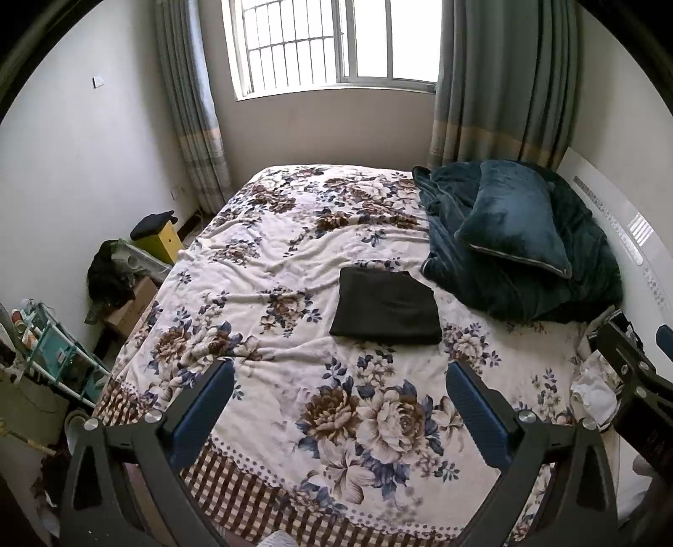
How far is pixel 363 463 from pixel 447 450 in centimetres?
21.2

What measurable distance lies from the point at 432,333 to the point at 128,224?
2.008 metres

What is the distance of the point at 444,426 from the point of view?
546mm

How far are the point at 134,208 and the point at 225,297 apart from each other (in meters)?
1.413

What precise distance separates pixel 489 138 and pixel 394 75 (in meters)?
0.720

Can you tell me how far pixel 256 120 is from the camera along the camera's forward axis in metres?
1.519

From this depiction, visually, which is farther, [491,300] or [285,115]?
[285,115]

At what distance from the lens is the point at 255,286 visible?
2.665 ft

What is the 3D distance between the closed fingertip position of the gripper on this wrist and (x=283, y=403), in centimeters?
52.8

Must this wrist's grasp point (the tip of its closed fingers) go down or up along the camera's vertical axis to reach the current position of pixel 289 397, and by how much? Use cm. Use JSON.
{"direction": "down", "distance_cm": 23.9}

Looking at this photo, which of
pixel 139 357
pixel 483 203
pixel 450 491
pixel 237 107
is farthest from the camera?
pixel 237 107

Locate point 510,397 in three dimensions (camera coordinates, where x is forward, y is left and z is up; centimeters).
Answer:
(54.1, -46.9, -30.5)

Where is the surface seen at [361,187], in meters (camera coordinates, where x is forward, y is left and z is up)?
(1.184, -0.110, 0.477)

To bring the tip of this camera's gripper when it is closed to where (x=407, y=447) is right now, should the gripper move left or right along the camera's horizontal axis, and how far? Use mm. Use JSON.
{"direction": "right", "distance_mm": 169}

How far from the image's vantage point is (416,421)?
566 mm

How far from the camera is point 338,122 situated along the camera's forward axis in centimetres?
144.3

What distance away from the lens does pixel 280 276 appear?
835 mm

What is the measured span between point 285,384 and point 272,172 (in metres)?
1.238

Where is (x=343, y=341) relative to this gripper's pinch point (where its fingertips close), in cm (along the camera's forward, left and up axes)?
(56.6, -1.5, -11.7)

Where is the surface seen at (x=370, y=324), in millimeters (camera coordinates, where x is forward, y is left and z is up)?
(720, -91, -110)

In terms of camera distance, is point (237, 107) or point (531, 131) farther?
point (237, 107)

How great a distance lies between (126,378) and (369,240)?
1.000 meters

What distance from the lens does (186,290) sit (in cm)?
82.4

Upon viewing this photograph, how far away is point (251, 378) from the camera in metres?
0.608

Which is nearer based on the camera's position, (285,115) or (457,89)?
(457,89)

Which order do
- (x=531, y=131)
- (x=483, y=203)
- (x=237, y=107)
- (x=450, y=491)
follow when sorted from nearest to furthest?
1. (x=450, y=491)
2. (x=483, y=203)
3. (x=531, y=131)
4. (x=237, y=107)

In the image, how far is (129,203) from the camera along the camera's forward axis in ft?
4.371
